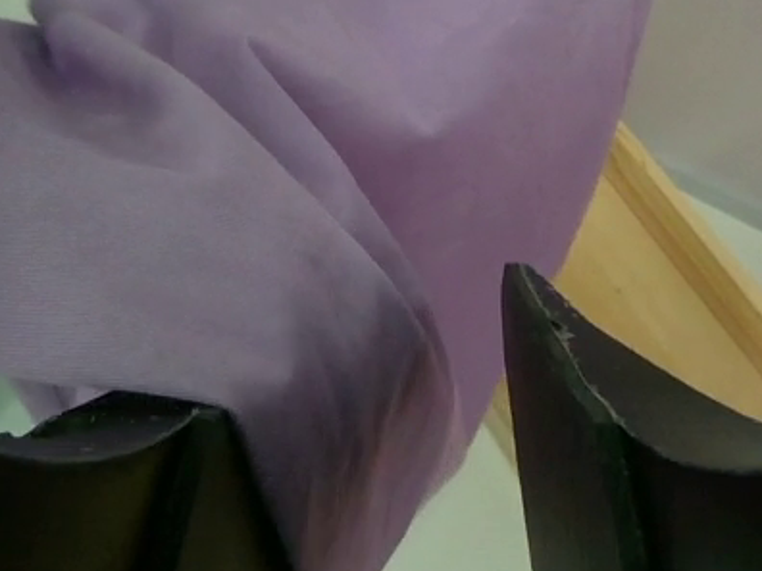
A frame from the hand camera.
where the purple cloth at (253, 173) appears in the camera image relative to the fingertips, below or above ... Above.
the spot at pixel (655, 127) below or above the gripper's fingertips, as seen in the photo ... Above.
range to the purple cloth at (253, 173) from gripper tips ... 4.5cm.
